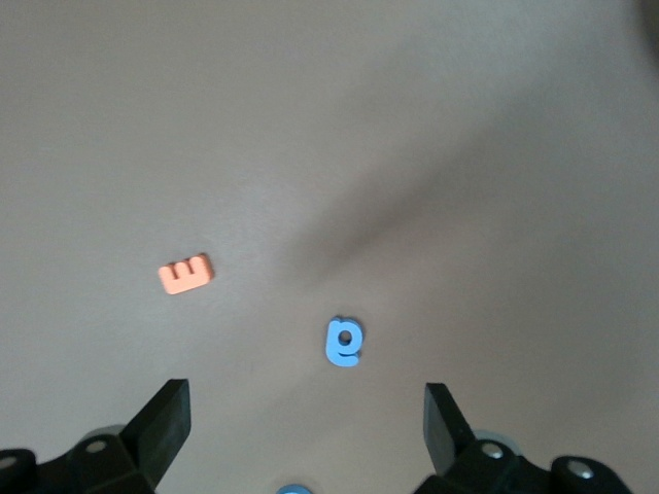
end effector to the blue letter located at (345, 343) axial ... 0.11 meters.
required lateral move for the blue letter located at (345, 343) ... Right.
